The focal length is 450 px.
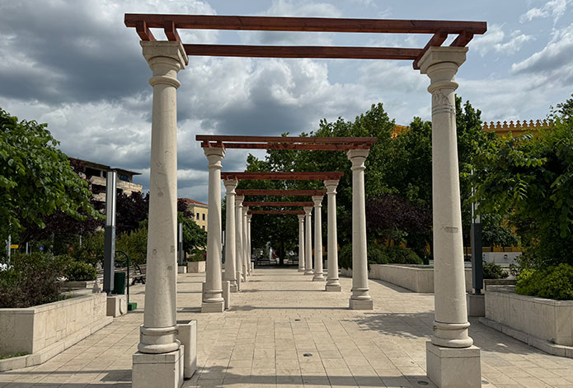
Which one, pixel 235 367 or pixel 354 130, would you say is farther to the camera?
pixel 354 130

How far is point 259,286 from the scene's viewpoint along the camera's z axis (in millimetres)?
22317

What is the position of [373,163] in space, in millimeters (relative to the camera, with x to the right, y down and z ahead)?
(7308, -2512, 37333)

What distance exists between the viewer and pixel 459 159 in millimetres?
34777

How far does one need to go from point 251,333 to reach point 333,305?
17.0 feet

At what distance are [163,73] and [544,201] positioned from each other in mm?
8741

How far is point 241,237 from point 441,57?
16541 mm

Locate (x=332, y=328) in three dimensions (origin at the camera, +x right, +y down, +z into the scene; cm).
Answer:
(112, 324, 1077)

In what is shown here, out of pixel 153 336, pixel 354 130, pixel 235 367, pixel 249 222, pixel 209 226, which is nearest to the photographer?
pixel 153 336

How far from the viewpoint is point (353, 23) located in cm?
672

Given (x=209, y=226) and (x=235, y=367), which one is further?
(x=209, y=226)

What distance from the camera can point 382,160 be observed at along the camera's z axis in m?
40.2

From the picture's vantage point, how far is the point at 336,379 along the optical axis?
6.60 meters

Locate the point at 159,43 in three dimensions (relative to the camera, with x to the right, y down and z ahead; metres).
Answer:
(-1.87, -2.22, 6.60)

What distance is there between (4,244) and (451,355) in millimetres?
9404

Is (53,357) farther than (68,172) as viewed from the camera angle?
No

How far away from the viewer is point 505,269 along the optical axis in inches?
1085

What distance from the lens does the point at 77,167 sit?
3006 cm

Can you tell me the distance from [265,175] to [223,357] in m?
10.5

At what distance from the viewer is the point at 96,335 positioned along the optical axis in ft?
32.8

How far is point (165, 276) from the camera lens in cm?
629

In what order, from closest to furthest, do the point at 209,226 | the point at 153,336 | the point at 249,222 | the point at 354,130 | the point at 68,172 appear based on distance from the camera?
the point at 153,336 < the point at 68,172 < the point at 209,226 < the point at 249,222 < the point at 354,130

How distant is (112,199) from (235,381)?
752cm
